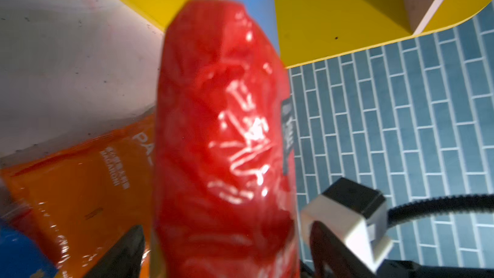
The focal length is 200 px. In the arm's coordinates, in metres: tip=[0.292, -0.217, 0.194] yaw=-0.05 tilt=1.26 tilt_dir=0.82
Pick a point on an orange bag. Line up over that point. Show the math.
Orange bag: pixel (84, 190)
Spot straight below the gripper: (42, 218)
Offset right in the image ≈ 0.024 m
Offset up in the image ≈ 0.018 m
Image right, in the arm's axes = (cos(yaw), sin(yaw)) = (cos(-0.05), sin(-0.05)) = (0.999, -0.050)
Image up, in the arm's axes = (-sin(yaw), cos(yaw)) = (0.050, 0.999)
Move = offset right × image right + offset up × image up = 0.024 × (0.999, -0.050) + 0.018 × (0.050, 0.999) = (0.025, 0.017) m
Goal = tip + move = (0.292, -0.217) + (0.025, 0.017) = (0.317, -0.200) m
Length of the move = √(0.025² + 0.017²) = 0.030 m
Lined up to begin with (within 0.02 m)? 0.030 ≥ 0.02, so no
